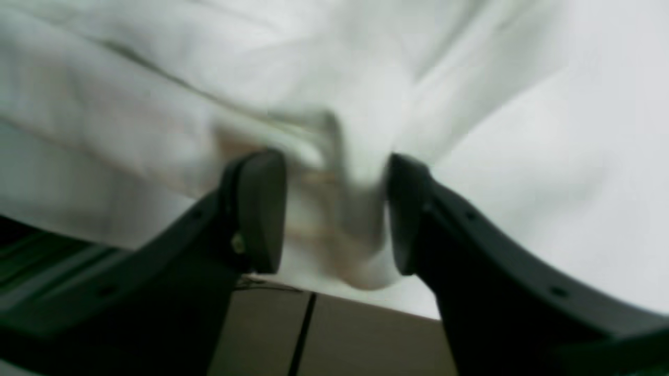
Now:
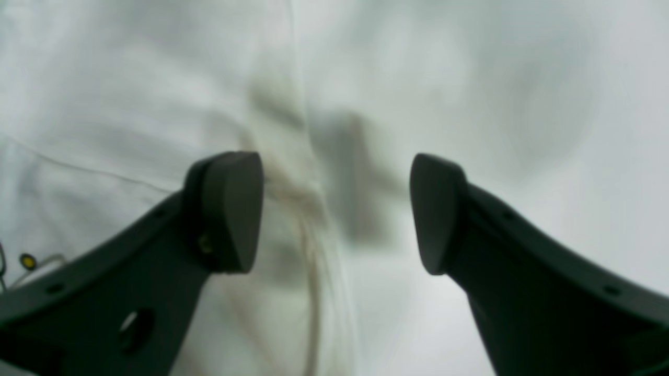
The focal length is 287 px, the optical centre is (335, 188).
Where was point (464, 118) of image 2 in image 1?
out of view
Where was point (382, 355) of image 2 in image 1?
out of view
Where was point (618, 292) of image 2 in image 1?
on the gripper
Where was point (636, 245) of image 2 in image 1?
out of view
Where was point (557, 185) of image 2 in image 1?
out of view
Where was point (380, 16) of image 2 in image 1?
out of view
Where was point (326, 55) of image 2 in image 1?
out of view
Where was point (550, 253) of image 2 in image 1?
on the gripper
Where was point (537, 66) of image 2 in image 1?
out of view
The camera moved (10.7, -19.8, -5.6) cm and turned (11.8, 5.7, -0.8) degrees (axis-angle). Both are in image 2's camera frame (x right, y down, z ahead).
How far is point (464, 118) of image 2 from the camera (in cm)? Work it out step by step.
Match in image 1: out of view, so can't triangulate
Depth by eye ≈ 16.5 cm
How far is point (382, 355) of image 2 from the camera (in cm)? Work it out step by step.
Match in image 1: out of view, so can't triangulate
Depth by eye ≈ 18.0 cm
